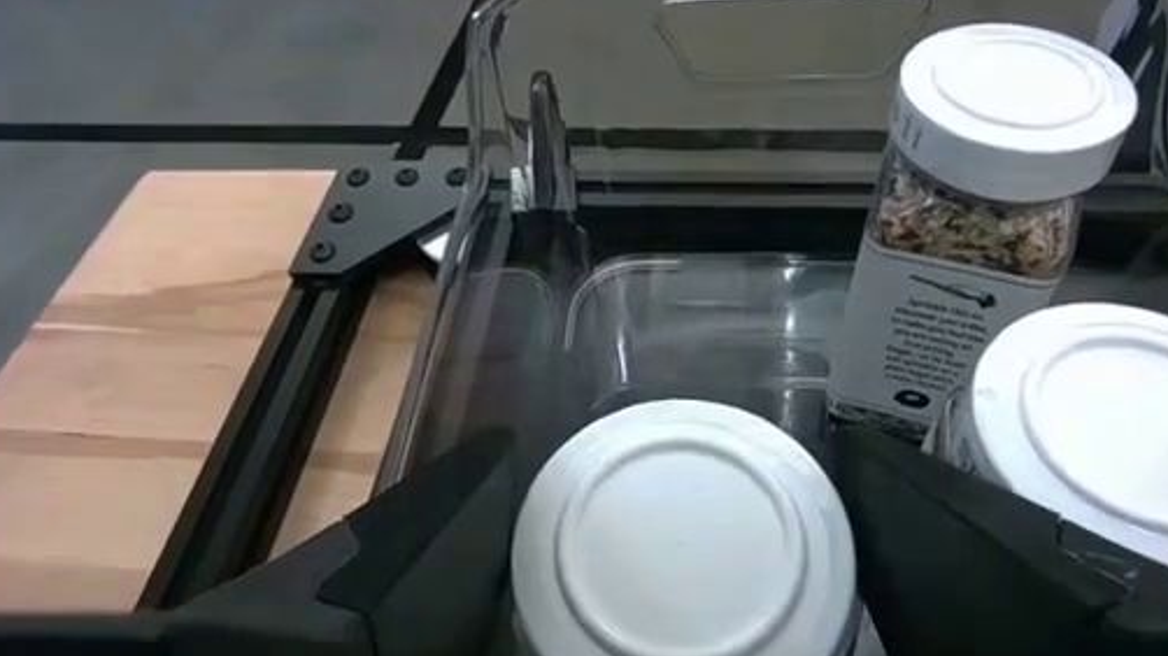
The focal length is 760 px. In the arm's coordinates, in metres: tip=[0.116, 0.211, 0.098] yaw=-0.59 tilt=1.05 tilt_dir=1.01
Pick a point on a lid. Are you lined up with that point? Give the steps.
Lid: at (554, 594)
Spot straight below the gripper: (678, 454)
Error right in the picture ~ -0.015 m
Error up in the picture ~ -0.026 m
Picture right, in the arm's axes = (cos(yaw), sin(yaw)) = (cos(-0.59), sin(-0.59)) = (0.831, -0.556)
Picture up, in the arm's axes = (-sin(yaw), cos(yaw)) = (0.556, 0.831)
Move = error right * picture right + error up * picture up = -0.015 * (0.831, -0.556) + (-0.026) * (0.556, 0.831) = (-0.027, -0.013) m
New position = tip + move = (0.116, 0.211) + (-0.027, -0.013) = (0.089, 0.198) m
Distance to move = sqrt((-0.027)**2 + (-0.013)**2) = 0.030 m
Lined up (within 0.02 m)? 0.030 >= 0.02, so no
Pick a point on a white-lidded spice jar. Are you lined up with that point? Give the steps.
White-lidded spice jar: at (687, 561)
Spot straight below the gripper: (678, 454)
Error right in the picture ~ -0.001 m
Error up in the picture ~ -0.022 m
Picture right, in the arm's axes = (cos(yaw), sin(yaw)) = (cos(-0.59), sin(-0.59)) = (0.831, -0.556)
Picture up, in the arm's axes = (-sin(yaw), cos(yaw)) = (0.556, 0.831)
Move = error right * picture right + error up * picture up = -0.001 * (0.831, -0.556) + (-0.022) * (0.556, 0.831) = (-0.013, -0.018) m
New position = tip + move = (0.116, 0.211) + (-0.013, -0.018) = (0.103, 0.193) m
Distance to move = sqrt((-0.013)**2 + (-0.018)**2) = 0.022 m
Lined up (within 0.02 m)? 0.022 >= 0.02, so no
